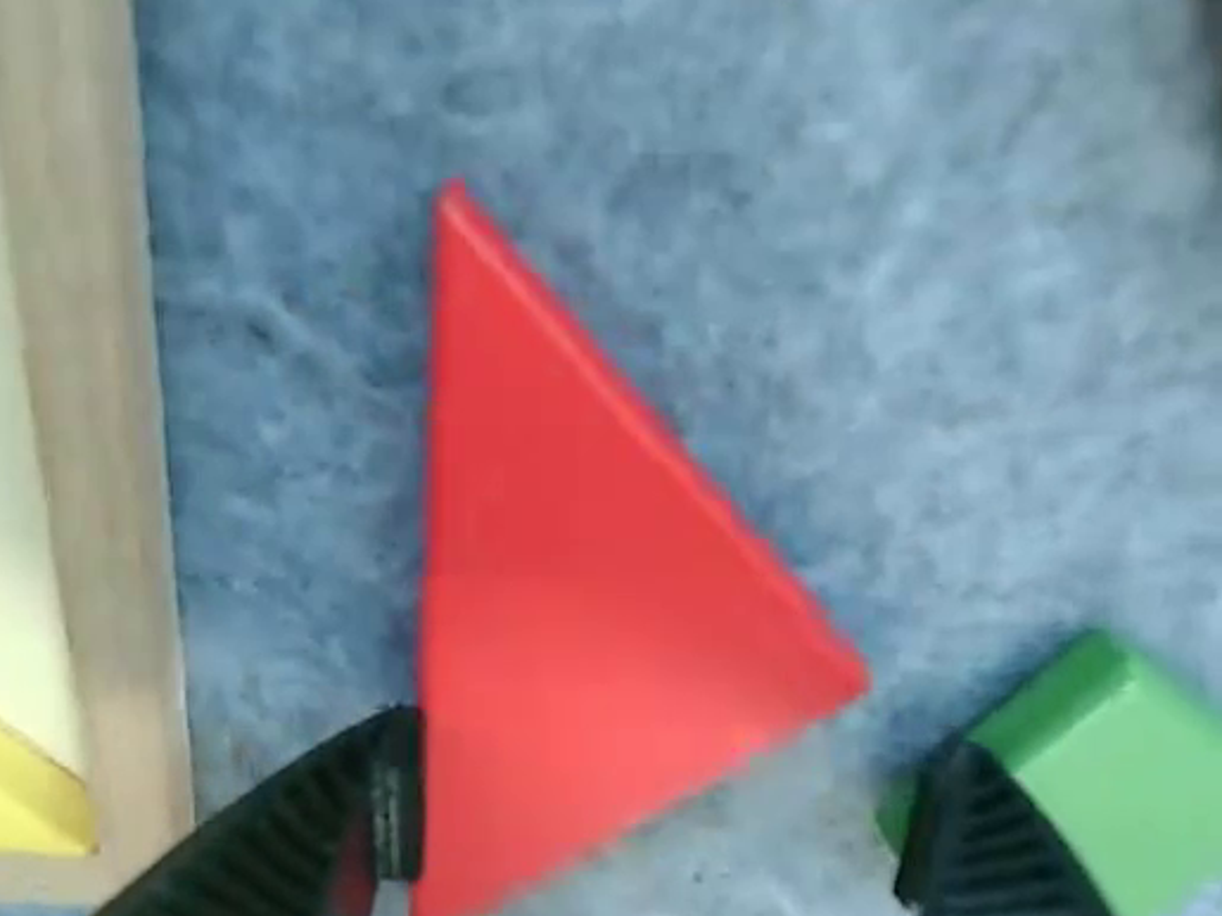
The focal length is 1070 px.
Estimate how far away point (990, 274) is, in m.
0.100
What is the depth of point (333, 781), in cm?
10.5
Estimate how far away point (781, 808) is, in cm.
13.4
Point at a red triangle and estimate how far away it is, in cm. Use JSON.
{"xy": [620, 639], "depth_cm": 10.7}
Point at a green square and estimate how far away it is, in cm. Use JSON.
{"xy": [1111, 746], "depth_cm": 11.7}
